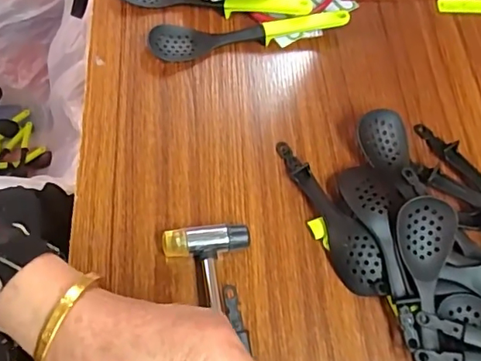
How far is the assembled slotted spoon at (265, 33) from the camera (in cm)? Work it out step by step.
Edge pixels: (147, 40), (348, 22)
Actual span parallel to the image plane ~ 17.9 cm
Span in pixels = sqrt((348 - 147)**2 + (40 - 22)**2) = 202 px
Focal length ~ 510 px
Depth = focal length * actual span / span in pixels = 510 * 17.9 / 202 = 45.2 cm
